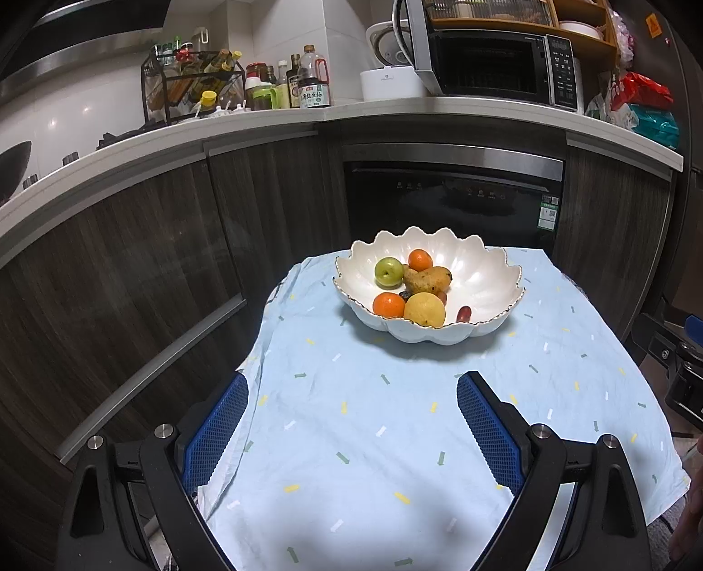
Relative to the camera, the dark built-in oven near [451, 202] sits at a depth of 0.650 m.
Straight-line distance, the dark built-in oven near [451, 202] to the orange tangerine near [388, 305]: 0.424 m.
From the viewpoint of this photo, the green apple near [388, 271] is 0.440 m away.
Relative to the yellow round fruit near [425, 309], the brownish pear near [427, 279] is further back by 0.087 m.
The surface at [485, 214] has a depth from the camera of 0.617 m.
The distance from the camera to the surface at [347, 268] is 0.440 m.
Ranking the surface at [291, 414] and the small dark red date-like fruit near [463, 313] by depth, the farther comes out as the small dark red date-like fruit near [463, 313].
